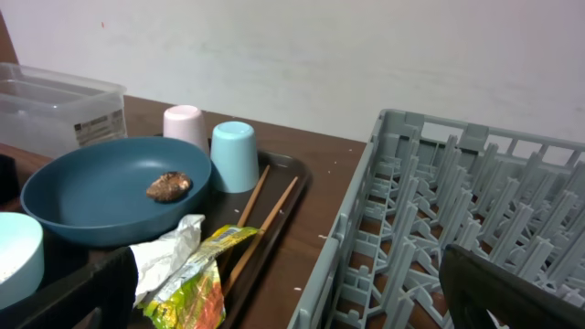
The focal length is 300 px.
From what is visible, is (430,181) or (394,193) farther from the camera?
(430,181)

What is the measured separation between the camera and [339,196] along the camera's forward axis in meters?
0.439

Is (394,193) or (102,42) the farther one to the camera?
(102,42)

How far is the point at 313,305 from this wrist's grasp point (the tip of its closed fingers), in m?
0.089

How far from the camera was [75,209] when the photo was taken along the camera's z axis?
0.356 metres

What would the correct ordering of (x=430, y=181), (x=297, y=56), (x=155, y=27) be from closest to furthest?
(x=430, y=181)
(x=297, y=56)
(x=155, y=27)

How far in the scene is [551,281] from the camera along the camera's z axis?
31.3 centimetres

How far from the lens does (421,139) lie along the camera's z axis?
495 mm

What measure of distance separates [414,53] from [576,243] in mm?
360

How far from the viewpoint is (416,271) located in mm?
293

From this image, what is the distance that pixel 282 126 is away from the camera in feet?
2.156

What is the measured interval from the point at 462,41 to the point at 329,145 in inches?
11.24

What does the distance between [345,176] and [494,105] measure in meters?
0.295

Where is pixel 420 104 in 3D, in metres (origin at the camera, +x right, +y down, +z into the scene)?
(0.245, -0.109, 0.551)

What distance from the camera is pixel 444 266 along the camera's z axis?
0.093 metres

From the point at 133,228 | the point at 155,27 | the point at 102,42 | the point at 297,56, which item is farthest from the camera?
the point at 102,42

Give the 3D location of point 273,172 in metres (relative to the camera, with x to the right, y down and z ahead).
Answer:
(-0.025, 0.014, 0.472)

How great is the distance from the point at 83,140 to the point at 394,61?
21.04 inches

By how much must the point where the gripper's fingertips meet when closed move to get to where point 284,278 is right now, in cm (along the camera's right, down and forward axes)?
(-0.5, 8.3, 20.9)

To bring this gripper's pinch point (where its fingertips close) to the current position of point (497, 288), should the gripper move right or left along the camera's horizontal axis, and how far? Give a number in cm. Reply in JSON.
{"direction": "right", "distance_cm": 5.1}

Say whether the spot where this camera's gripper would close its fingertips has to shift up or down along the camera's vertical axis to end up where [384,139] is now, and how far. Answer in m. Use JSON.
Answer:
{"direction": "up", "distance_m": 0.075}

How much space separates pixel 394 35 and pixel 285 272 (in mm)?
439

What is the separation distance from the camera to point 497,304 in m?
0.071

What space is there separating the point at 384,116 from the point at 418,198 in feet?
0.459

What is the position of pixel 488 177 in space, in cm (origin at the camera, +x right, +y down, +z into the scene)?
(30.6, 2.2, 45.3)

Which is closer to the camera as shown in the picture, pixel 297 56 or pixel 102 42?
pixel 297 56

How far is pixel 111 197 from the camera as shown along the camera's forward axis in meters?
0.386
